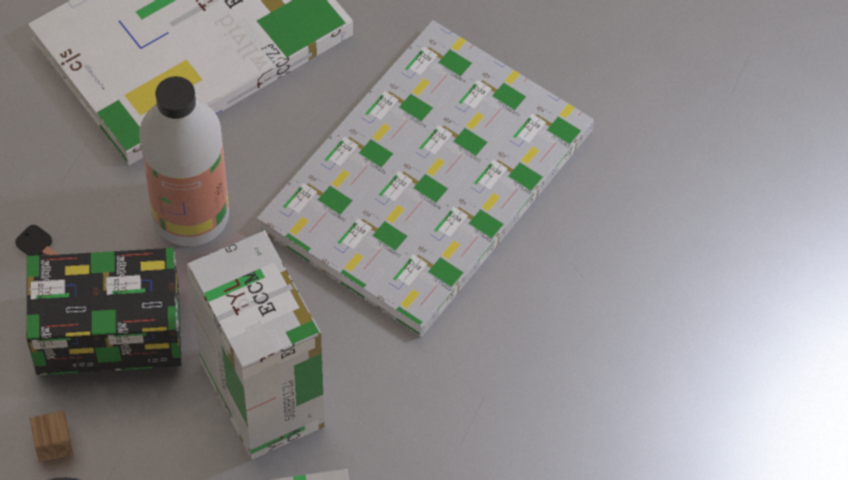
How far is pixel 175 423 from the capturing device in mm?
1899

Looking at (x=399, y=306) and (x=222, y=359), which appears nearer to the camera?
(x=222, y=359)

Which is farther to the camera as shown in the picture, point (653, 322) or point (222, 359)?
point (653, 322)

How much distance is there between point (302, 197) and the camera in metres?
1.979

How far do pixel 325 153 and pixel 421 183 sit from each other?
0.083 meters

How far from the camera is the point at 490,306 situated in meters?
1.954

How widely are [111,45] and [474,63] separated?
30.4cm

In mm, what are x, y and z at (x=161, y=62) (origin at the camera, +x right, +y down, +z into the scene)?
(-218, -148, 2036)

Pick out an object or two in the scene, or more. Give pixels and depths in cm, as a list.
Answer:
- book [425,177]: 199.0 cm
- key [35,241]: 197.1 cm

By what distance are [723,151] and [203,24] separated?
0.447m

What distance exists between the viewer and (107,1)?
6.775 feet

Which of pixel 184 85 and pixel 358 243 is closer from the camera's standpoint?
pixel 184 85

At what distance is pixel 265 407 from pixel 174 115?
0.751 feet

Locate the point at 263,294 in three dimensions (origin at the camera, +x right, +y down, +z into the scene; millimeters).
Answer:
(-116, 39, 1773)

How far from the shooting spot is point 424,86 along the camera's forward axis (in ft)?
6.671

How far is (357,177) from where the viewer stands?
1.989 metres

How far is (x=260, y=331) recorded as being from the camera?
5.769 feet

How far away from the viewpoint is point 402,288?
1940mm
